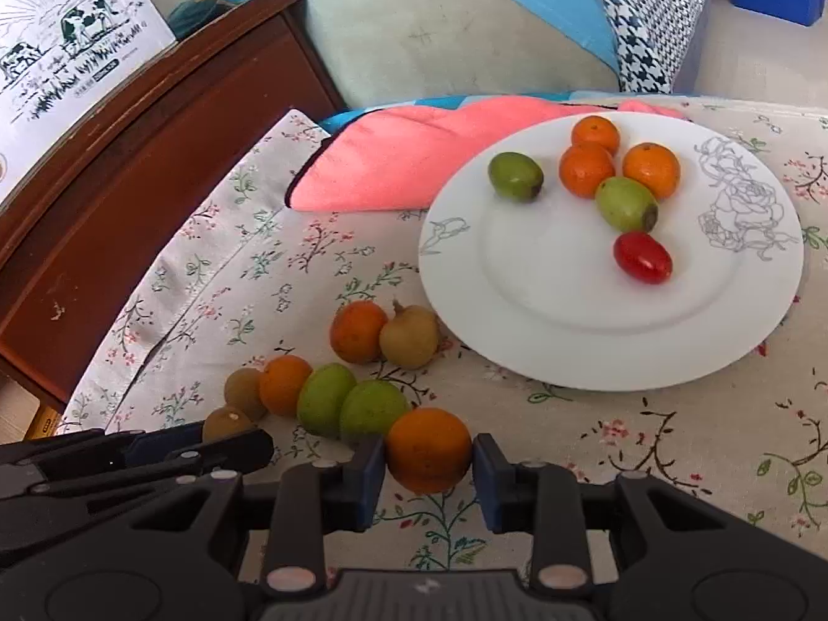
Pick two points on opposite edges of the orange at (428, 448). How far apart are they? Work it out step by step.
True size ≈ 2.7 cm
Opposite edges: (428, 407), (428, 493)
Size in the image = 493 − 407 = 86 px
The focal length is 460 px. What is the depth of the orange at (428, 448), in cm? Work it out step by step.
Distance from the camera = focal length × true size ÷ size in the image = 460 × 2.7 ÷ 86 = 14.4 cm
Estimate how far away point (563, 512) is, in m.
0.07
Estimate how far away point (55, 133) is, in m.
0.29
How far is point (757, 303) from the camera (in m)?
0.16
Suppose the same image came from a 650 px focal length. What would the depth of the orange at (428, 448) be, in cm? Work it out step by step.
Distance from the camera = focal length × true size ÷ size in the image = 650 × 2.7 ÷ 86 = 20.4 cm
